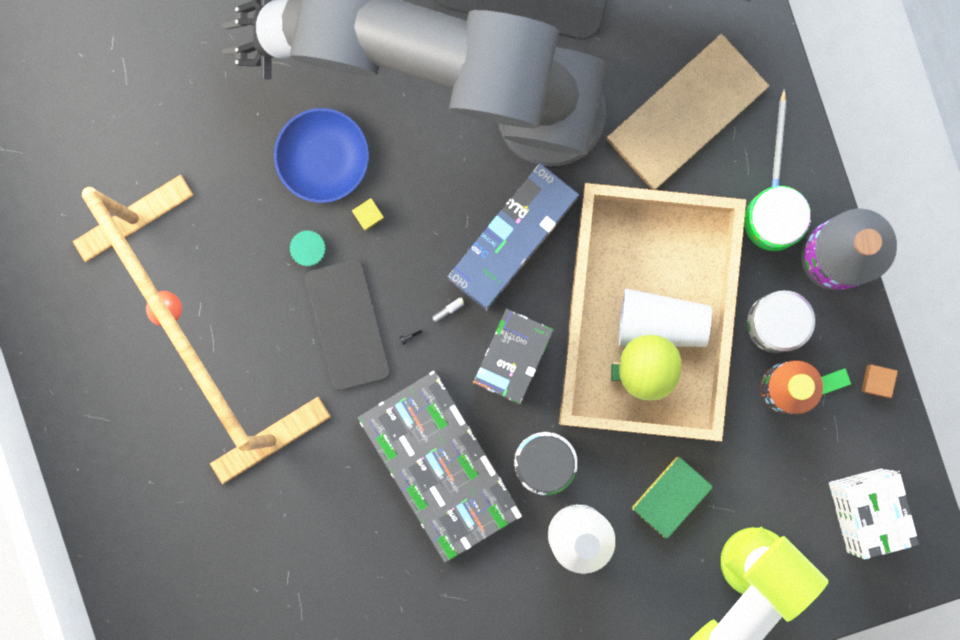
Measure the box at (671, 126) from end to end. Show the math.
True span ≈ 19.5 cm
Edge pixels: (630, 164), (745, 60)
Span in the image = √((745 - 630)² + (164 - 60)²) = 155 px
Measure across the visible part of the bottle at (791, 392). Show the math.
True span ≈ 6.3 cm
Edge pixels: (791, 361), (791, 413)
Span in the image = 413 - 361 = 52 px
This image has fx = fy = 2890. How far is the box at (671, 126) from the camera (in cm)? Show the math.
Depth = focal length · true span / span in the image = 2890 · 19.5 / 155 = 363.6 cm
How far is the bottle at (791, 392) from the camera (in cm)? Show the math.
Depth = focal length · true span / span in the image = 2890 · 6.3 / 52 = 350.1 cm
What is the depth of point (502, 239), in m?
3.56
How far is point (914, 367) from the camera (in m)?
4.34
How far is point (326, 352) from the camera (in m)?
3.64
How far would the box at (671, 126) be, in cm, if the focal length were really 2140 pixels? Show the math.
Depth = focal length · true span / span in the image = 2140 · 19.5 / 155 = 269.2 cm
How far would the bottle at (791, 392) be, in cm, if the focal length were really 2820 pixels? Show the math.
Depth = focal length · true span / span in the image = 2820 · 6.3 / 52 = 341.7 cm
